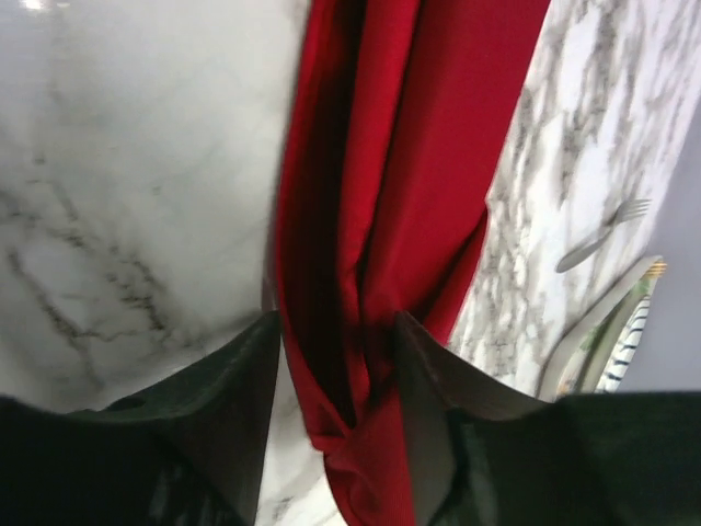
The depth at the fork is 44.5 cm.
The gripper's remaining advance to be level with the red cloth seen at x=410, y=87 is 4.7 cm.
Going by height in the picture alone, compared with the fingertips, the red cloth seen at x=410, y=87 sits higher.
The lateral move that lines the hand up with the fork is 29.8 cm right.
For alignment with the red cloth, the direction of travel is right.
